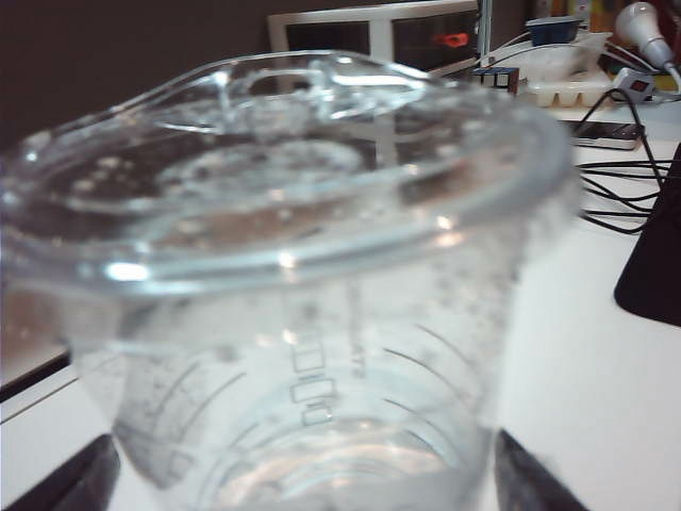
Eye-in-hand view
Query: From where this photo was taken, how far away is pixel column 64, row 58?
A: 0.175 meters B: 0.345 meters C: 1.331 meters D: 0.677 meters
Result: B
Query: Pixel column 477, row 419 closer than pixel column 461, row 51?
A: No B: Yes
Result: B
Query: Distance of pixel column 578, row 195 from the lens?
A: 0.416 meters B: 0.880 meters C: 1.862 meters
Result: A
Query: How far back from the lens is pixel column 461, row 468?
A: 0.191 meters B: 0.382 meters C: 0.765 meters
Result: A
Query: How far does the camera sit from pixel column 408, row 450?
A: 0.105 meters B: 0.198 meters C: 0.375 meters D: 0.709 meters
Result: B
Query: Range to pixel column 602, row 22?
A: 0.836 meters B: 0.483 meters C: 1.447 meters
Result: A
